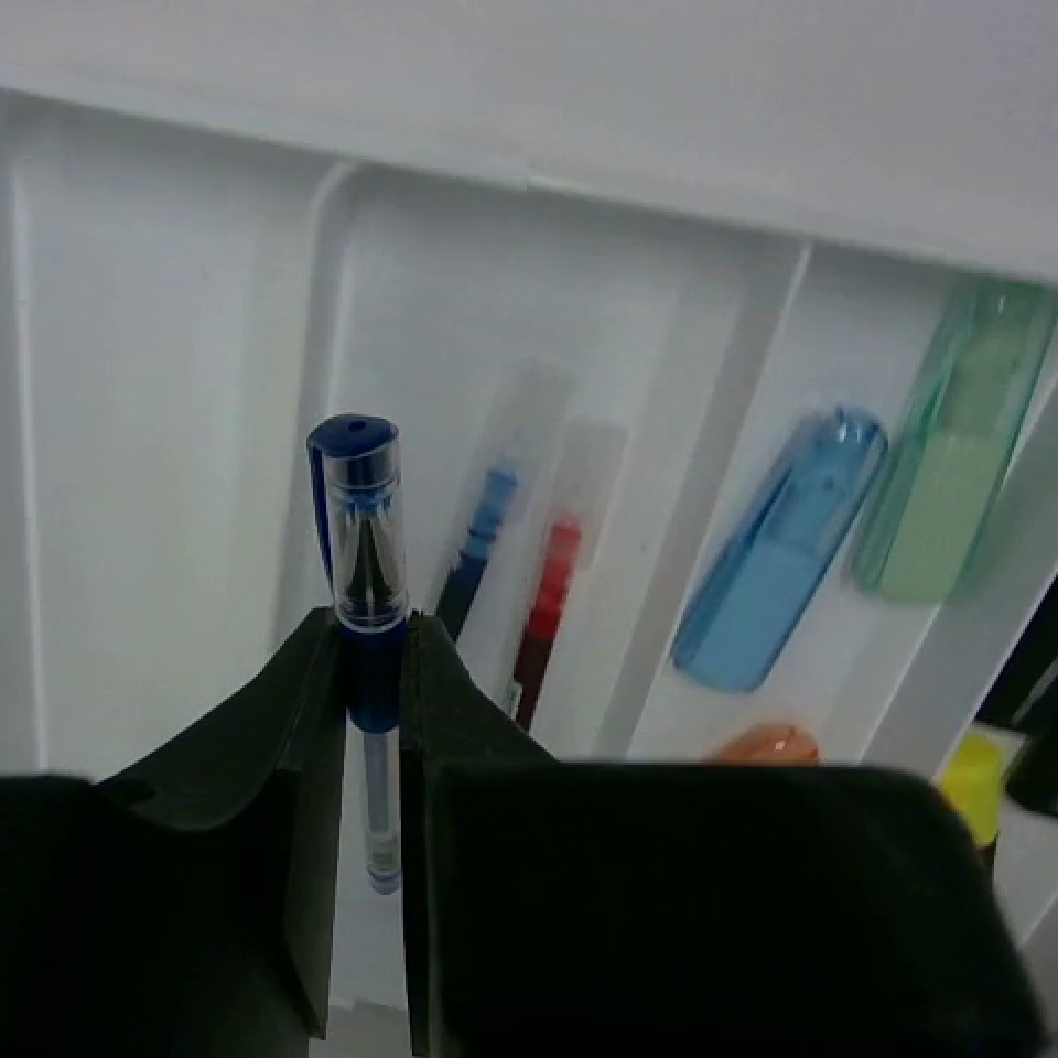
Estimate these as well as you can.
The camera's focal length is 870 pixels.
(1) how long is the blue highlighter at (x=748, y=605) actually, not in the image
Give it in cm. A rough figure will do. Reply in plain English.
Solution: About 8 cm, I think.
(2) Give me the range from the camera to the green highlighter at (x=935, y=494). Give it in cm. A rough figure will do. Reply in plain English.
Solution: 21 cm from the camera.
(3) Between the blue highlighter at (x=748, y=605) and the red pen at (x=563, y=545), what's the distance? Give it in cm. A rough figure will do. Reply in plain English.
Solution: About 5 cm apart.
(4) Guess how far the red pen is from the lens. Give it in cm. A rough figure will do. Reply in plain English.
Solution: About 24 cm from the camera.
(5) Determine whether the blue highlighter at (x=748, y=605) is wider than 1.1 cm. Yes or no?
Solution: Yes.
